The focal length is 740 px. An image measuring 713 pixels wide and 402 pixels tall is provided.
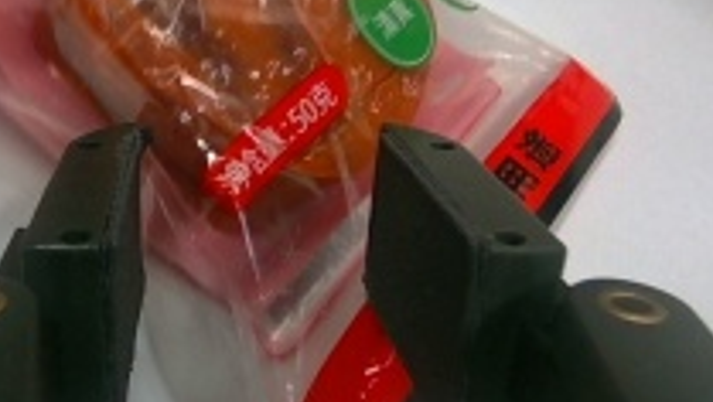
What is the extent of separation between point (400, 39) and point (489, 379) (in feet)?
0.203

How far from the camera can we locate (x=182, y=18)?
10.4 cm

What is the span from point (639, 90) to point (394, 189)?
0.096 meters

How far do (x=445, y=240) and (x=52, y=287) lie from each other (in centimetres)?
3.8

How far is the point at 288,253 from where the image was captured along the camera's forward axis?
100 mm

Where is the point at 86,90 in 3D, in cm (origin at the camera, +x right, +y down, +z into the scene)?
(-3.9, -1.6, 10.3)

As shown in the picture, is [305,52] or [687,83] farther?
[687,83]

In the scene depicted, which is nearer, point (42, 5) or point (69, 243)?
point (69, 243)

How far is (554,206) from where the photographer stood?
0.127 meters

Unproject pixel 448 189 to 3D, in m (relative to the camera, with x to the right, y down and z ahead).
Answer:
(0.009, -0.001, 0.081)

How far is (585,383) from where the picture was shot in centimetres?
6.5

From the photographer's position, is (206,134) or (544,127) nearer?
(206,134)

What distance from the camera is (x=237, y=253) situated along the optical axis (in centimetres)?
9.8

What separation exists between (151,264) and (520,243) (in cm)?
5.5

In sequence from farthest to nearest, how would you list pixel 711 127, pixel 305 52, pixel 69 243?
pixel 711 127 > pixel 305 52 > pixel 69 243

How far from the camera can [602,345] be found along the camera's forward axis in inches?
2.59

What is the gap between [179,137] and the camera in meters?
0.096

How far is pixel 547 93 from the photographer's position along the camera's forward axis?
138mm

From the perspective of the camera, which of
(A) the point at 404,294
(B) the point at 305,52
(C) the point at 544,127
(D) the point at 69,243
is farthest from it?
(C) the point at 544,127

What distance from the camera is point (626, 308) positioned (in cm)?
7.3

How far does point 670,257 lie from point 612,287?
7.6 cm

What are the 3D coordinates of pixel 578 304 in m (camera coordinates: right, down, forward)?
(0.019, 0.009, 0.071)

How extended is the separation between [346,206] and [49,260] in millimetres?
50
